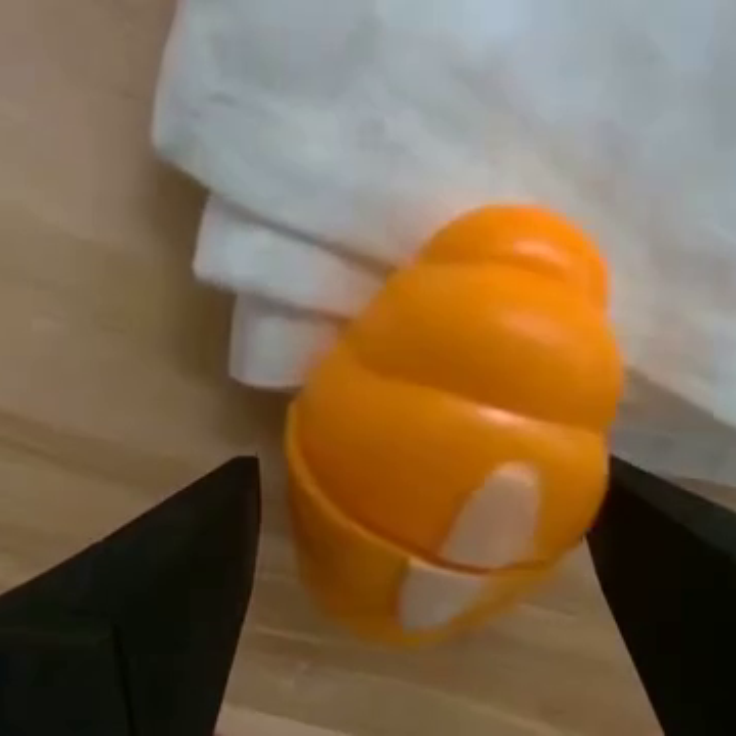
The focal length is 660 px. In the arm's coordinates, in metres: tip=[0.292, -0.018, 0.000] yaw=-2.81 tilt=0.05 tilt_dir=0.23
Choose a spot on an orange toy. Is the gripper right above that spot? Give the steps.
Orange toy: at (454, 418)
Where the gripper would land: (430, 481)
Error right in the image: about 0.001 m
Error up in the image: about 0.024 m
Image right, in the arm's axes = (cos(yaw), sin(yaw)) = (cos(-2.81), sin(-2.81)) = (-0.946, -0.326)
Image up, in the arm's axes = (-sin(yaw), cos(yaw)) = (0.326, -0.946)
Move = error right * image right + error up * image up = 0.001 * (-0.946, -0.326) + 0.024 * (0.326, -0.946) = (0.007, -0.023) m
Goal = tip + move = (0.292, -0.018) + (0.007, -0.023) = (0.299, -0.041) m
Distance to move = sqrt(0.007^2 + (-0.023)^2) = 0.024 m
Lined up (within 0.02 m)? 0.024 >= 0.02, so no
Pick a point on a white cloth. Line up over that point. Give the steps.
White cloth: at (681, 187)
Where the gripper would land: (430, 481)
Error right in the image: about 0.033 m
Error up in the image: about 0.048 m
Image right, in the arm's axes = (cos(yaw), sin(yaw)) = (cos(-2.81), sin(-2.81)) = (-0.946, -0.326)
Image up, in the arm's axes = (-sin(yaw), cos(yaw)) = (0.326, -0.946)
Move = error right * image right + error up * image up = 0.033 * (-0.946, -0.326) + 0.048 * (0.326, -0.946) = (-0.016, -0.056) m
Goal = tip + move = (0.292, -0.018) + (-0.016, -0.056) = (0.276, -0.074) m
Distance to move = sqrt((-0.016)^2 + (-0.056)^2) = 0.058 m
Lined up to begin with (within 0.02 m)? 0.058 >= 0.02, so no
